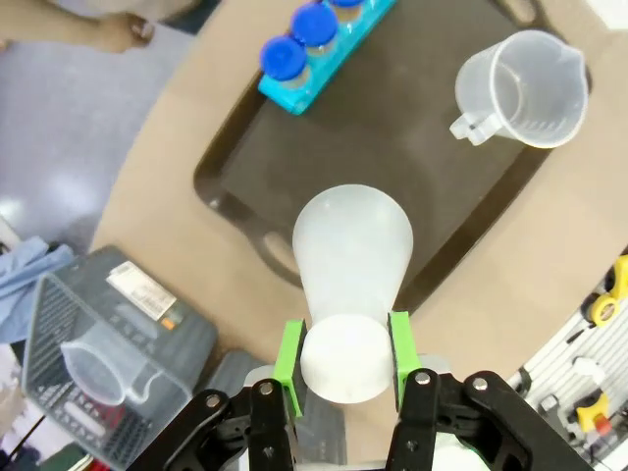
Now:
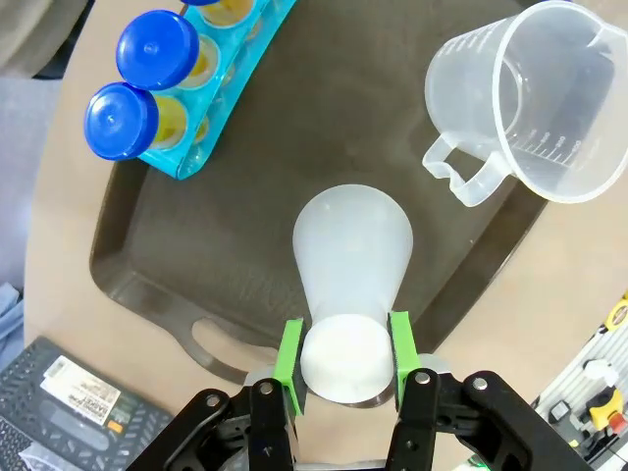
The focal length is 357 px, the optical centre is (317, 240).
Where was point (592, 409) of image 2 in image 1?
[579, 409]
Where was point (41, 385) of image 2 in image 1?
[109, 277]
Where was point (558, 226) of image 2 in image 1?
[547, 200]
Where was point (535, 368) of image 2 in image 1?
[526, 326]
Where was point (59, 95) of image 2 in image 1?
[190, 46]
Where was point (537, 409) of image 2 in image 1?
[529, 401]
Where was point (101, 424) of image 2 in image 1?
[156, 319]
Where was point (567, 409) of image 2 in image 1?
[555, 402]
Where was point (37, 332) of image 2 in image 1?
[108, 241]
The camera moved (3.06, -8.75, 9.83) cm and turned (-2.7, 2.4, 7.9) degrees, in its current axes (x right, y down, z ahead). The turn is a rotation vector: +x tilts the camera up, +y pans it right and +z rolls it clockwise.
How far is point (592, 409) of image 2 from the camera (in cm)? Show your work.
Match in image 1: (579, 409)
Lens distortion: too large to triangulate
Depth by eye ~ 53.9 cm
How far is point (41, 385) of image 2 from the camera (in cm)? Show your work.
Match in image 1: (109, 277)
Lens distortion: too large to triangulate
Depth by eye ~ 27.0 cm
